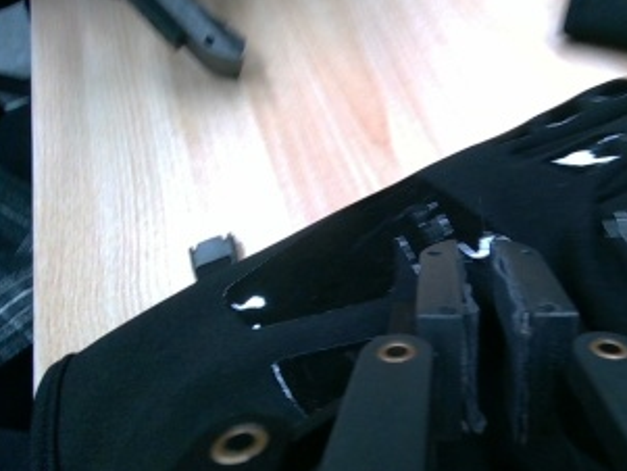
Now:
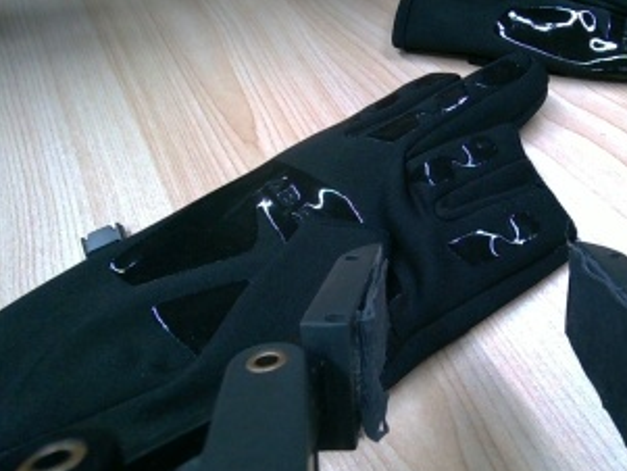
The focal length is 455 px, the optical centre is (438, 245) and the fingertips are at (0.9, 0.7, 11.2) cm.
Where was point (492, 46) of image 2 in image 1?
out of view
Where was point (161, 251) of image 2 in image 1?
[282, 284]
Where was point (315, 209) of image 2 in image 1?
[474, 256]
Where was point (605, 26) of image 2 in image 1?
out of view
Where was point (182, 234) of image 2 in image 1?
[306, 264]
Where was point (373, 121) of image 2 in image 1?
[548, 139]
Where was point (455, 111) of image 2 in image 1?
out of view
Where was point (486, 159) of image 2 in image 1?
out of view
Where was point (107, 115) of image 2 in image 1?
[219, 93]
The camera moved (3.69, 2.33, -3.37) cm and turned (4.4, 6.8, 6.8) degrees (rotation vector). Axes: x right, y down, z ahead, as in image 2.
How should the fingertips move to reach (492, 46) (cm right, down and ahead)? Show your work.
Match in image 1: out of view, so can't triangulate
Estimated depth ≈ 20.0 cm
Right of the camera = (x - centre x) * depth / focal length = (492 - 438) * 20.0 / 455 = 2.4 cm
Down from the camera = (y - centre y) * depth / focal length = (46 - 245) * 20.0 / 455 = -8.7 cm
Offset = (right, down, depth) - fingertips = (2.4, -8.7, 20.0) - (0.9, 0.7, 11.2) = (1.5, -9.4, 8.8) cm
If I closed now, would that point be between the fingertips? no
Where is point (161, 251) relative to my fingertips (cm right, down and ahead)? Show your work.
Match in image 1: (282, 284)
Lens distortion: small
Without the rotation = (282, 284) rotated by (-4.4, -6.8, -6.8) degrees = (225, 345)
Disparity in y = 345 - 251 = 94 px
Pixels from centre = 345 - 245 = 100 px
Depth = (focal length * move down - pixels from centre * move ahead) / disparity = (455 * 2.33 - 100 * (-3.37)) / 94 = (1060.15 - (-337)) / 94 = 1397.15 / 94 = 14.9 cm
Right of the camera = (x - centre x) * depth / focal length = (161 - 438) * 14.9 / 455 = -9.1 cm
Down from the camera = (y - centre y) * depth / focal length = (251 - 245) * 14.9 / 455 = 0.2 cm
Offset = (right, down, depth) - fingertips = (-9.1, 0.2, 14.9) - (0.9, 0.7, 11.2) = (-10.0, -0.5, 3.7) cm
If I closed now, would that point be between the fingertips? no
